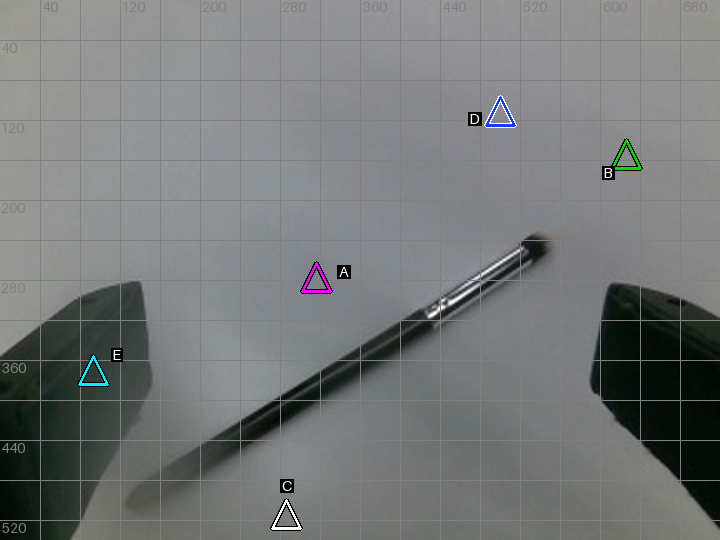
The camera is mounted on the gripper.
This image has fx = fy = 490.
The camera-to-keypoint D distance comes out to 19.1 cm.
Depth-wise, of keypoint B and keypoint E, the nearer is keypoint E.
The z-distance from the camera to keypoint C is 13.7 cm.
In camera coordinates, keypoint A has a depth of 16.4 cm.
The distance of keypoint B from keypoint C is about 17.0 cm.
